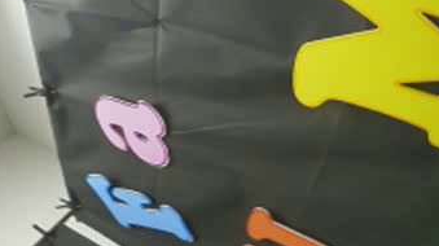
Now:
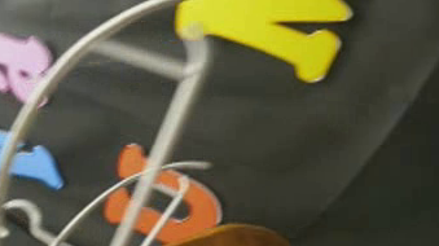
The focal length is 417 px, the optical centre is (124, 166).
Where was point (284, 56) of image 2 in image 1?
[413, 120]
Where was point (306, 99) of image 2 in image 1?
[437, 164]
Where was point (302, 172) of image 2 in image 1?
[433, 238]
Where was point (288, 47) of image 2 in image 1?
[417, 110]
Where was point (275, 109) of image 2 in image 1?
[405, 175]
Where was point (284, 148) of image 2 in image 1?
[415, 214]
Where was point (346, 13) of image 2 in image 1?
out of view
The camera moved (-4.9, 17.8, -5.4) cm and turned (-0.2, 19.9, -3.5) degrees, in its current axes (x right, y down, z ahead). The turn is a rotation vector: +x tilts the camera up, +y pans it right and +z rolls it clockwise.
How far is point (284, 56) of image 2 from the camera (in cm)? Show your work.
In image 1: (413, 120)
Lens distortion: too large to triangulate
Estimated depth: about 74.8 cm
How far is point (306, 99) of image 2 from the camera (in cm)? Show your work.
In image 1: (437, 164)
Lens distortion: too large to triangulate
Estimated depth: about 78.4 cm
